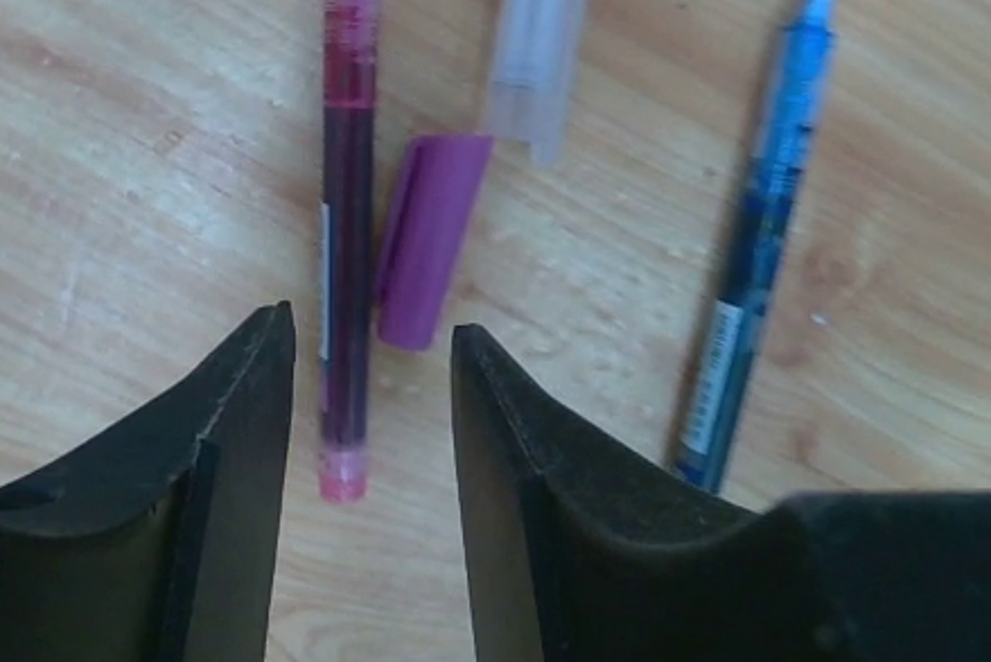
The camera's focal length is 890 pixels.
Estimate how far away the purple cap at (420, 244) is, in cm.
17.2
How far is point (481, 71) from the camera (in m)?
0.17
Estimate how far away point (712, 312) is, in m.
0.17
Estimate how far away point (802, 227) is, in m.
0.17
